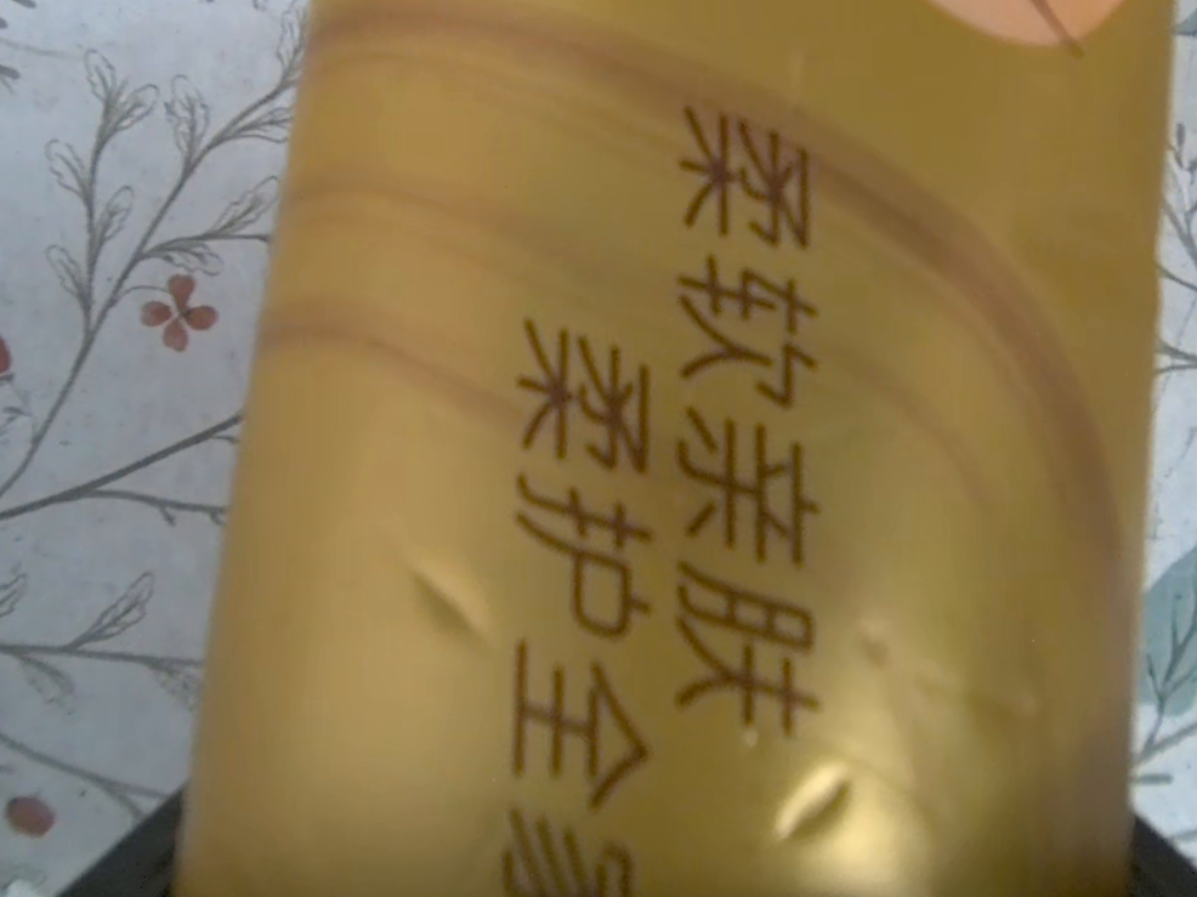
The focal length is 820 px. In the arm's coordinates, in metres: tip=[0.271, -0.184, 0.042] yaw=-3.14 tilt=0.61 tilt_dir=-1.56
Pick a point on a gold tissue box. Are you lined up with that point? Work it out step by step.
Gold tissue box: at (686, 364)
Where the gripper would land if it went straight down: (664, 699)
Error right in the image ~ 0.002 m
Error up in the image ~ 0.042 m
Image right, in the arm's axes = (cos(yaw), sin(yaw)) = (cos(-3.14), sin(-3.14)) = (-1.000, -0.002)
Image up, in the arm's axes = (-sin(yaw), cos(yaw)) = (0.002, -1.000)
Move = error right * image right + error up * image up = 0.002 * (-1.000, -0.002) + 0.042 * (0.002, -1.000) = (-0.002, -0.042) m
Goal = tip + move = (0.271, -0.184) + (-0.002, -0.042) = (0.269, -0.226) m
Distance to move = sqrt((-0.002)**2 + (-0.042)**2) = 0.042 m
Lined up (within 0.02 m)? 0.042 >= 0.02, so no
